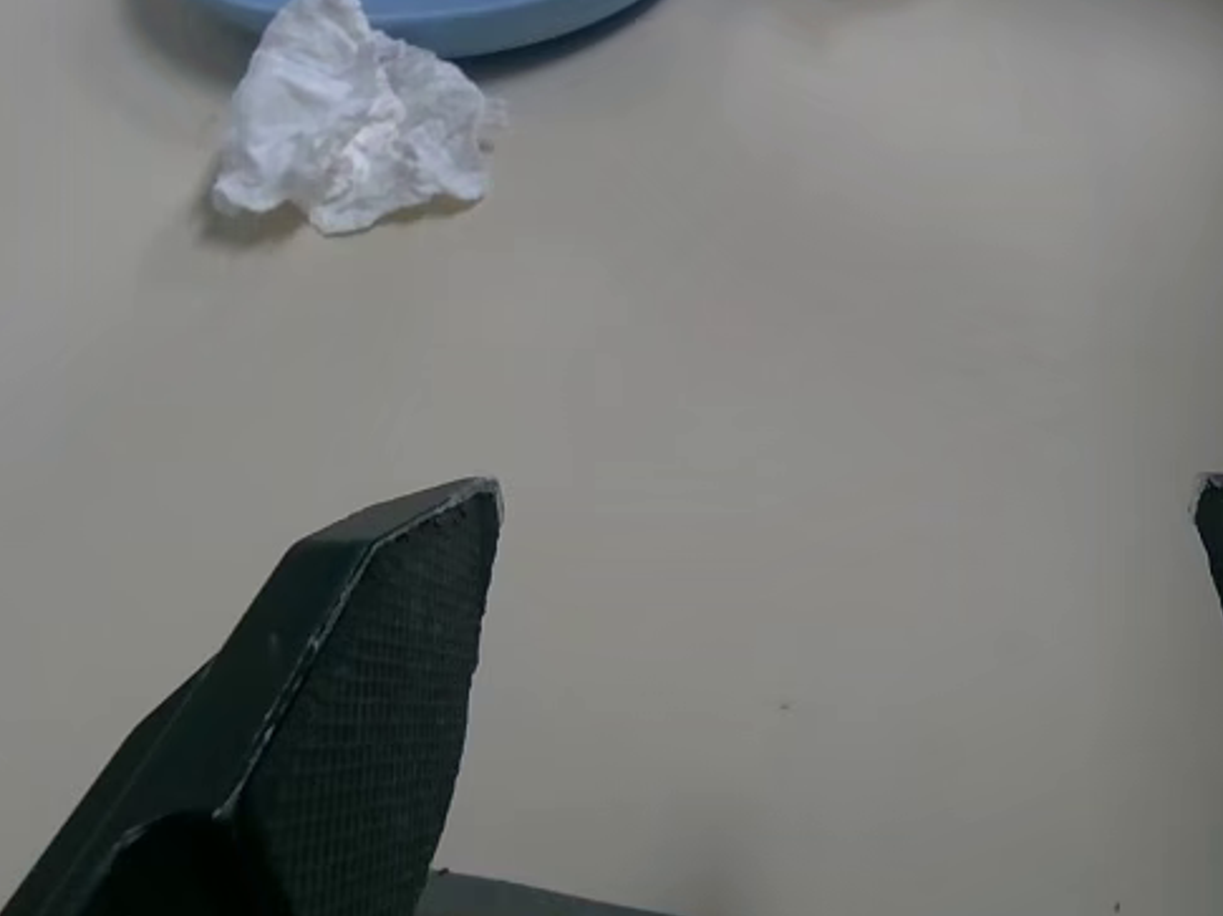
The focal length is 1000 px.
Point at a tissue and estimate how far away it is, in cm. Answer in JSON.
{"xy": [356, 129], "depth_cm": 25.3}
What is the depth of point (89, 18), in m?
0.323
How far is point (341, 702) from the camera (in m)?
0.067
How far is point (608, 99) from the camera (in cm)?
29.1
